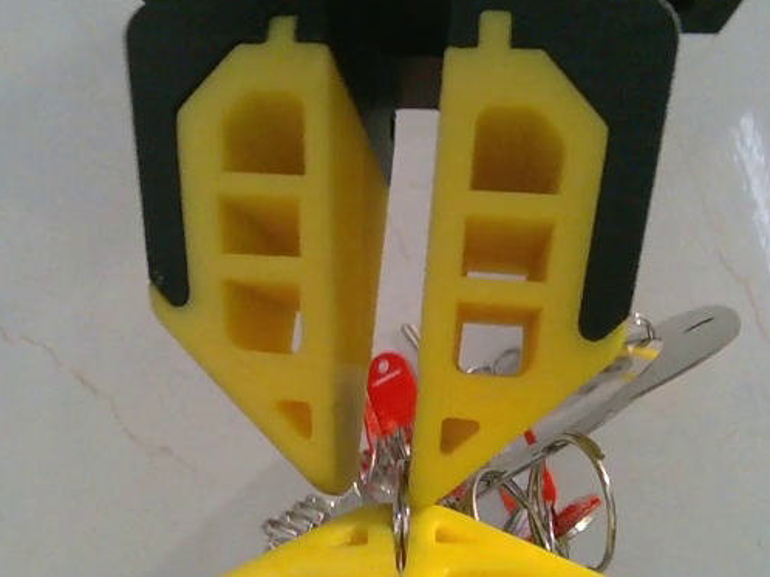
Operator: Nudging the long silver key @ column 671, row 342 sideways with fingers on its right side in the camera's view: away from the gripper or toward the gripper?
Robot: toward the gripper
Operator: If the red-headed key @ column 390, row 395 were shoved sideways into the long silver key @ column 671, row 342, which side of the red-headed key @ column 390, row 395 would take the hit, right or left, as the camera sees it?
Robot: right
